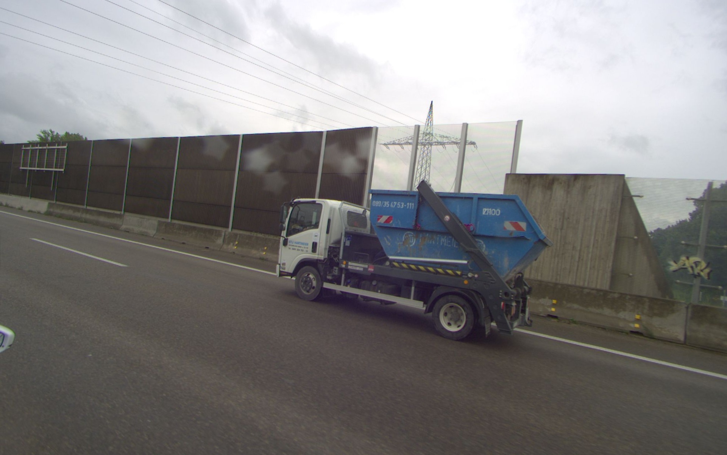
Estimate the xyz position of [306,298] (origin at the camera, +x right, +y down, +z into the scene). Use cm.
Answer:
(-132, 131, 840)

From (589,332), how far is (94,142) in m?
35.9

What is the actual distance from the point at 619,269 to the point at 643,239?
3.48 feet

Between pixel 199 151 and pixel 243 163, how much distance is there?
4156 mm

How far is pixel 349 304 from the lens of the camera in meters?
8.40

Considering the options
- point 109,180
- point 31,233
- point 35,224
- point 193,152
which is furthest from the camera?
point 109,180

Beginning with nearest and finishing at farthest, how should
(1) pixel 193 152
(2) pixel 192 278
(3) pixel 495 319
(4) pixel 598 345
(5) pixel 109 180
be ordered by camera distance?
1. (3) pixel 495 319
2. (4) pixel 598 345
3. (2) pixel 192 278
4. (1) pixel 193 152
5. (5) pixel 109 180

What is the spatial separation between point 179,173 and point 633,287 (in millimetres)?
24402

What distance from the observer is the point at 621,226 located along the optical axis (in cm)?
1132

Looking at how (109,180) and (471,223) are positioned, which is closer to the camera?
(471,223)

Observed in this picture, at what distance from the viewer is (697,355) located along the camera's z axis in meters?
8.24

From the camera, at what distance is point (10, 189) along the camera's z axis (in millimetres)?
39672

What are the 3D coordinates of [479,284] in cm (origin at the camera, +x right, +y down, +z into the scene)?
(192, 76, 624)

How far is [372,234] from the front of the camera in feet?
24.3

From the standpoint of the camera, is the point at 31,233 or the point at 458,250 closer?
the point at 458,250

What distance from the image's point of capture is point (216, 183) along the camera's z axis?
2204 cm

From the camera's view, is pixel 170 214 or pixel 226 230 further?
pixel 170 214

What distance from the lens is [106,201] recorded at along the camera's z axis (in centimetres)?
2883

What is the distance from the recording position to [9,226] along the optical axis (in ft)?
49.7

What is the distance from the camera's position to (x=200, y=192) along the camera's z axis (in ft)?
74.8

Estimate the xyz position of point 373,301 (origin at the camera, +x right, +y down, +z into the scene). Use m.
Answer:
(0.17, 1.20, 7.38)

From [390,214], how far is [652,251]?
26.0 feet

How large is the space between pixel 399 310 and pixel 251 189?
14.5 metres
